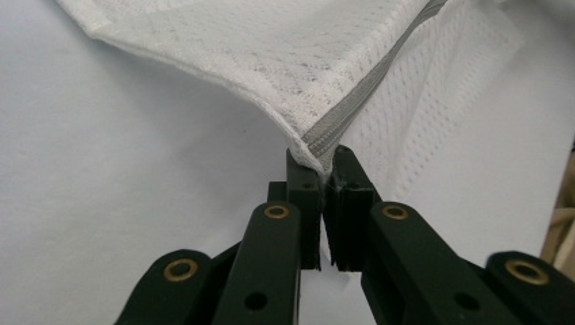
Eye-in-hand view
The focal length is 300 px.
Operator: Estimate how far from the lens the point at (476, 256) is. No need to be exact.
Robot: 173 mm
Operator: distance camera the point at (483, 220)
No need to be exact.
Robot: 184 mm
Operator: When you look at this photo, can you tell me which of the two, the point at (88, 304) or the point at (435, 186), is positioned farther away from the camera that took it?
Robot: The point at (435, 186)
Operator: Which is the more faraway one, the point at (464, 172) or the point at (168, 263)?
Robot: The point at (464, 172)
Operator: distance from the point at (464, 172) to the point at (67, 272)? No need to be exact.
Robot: 214 mm
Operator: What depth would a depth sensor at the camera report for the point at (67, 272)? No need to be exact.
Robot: 100 mm
